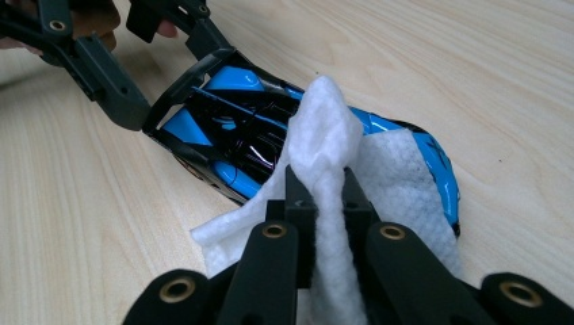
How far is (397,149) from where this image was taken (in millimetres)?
97

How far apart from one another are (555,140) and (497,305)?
12.5 cm

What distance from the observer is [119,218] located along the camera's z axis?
0.517 ft

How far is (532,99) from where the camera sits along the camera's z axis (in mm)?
147

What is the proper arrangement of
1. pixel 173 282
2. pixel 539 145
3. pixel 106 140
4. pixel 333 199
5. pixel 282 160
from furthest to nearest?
1. pixel 106 140
2. pixel 539 145
3. pixel 282 160
4. pixel 333 199
5. pixel 173 282

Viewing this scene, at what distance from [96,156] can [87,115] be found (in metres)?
0.046

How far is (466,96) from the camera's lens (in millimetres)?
156

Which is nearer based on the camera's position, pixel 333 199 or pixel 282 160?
pixel 333 199

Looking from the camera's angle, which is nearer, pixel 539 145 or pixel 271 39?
pixel 539 145

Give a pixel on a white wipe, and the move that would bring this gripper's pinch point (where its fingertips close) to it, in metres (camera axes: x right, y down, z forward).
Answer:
(325,136), offset (0.003, -0.015, -0.019)

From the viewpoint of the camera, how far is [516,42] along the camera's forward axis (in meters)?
0.169

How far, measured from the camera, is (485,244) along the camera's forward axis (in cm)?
11.6

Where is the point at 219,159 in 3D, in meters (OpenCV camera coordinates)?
(-0.030, -0.001, 0.135)

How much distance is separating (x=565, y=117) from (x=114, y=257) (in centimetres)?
22.8

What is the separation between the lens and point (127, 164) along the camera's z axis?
178mm

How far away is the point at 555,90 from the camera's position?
0.147 m

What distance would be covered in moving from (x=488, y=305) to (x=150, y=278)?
0.436ft

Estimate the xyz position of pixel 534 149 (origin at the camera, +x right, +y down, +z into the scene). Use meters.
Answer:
(0.112, -0.006, 0.133)
